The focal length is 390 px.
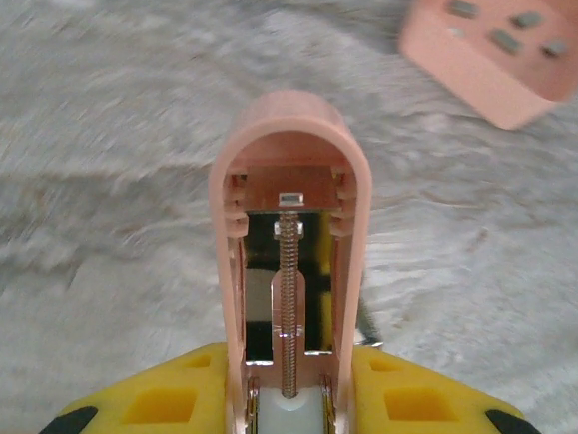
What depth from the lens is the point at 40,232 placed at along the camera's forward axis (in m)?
0.208

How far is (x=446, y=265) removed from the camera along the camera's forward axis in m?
0.250

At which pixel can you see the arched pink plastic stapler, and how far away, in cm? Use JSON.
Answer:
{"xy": [289, 141], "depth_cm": 5.8}

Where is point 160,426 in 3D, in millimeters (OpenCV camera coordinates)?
(-19, 31, 57)

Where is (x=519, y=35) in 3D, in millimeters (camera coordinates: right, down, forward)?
(203, -159, 345)

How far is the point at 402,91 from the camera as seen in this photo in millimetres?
297

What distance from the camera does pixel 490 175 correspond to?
0.932 feet

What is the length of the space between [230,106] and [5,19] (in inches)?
6.10

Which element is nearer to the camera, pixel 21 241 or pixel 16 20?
pixel 21 241

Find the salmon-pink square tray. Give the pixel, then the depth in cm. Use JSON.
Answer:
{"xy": [479, 81], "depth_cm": 27.9}

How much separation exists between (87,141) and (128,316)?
10.8 centimetres

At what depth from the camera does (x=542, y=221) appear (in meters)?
0.279

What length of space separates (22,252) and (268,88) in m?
0.180

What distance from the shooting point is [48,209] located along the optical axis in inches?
8.38

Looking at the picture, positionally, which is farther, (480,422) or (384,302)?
(384,302)

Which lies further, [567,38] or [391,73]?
[567,38]

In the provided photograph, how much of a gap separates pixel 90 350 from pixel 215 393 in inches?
6.16

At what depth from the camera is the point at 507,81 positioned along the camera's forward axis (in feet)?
0.867

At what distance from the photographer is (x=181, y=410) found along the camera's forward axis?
69mm
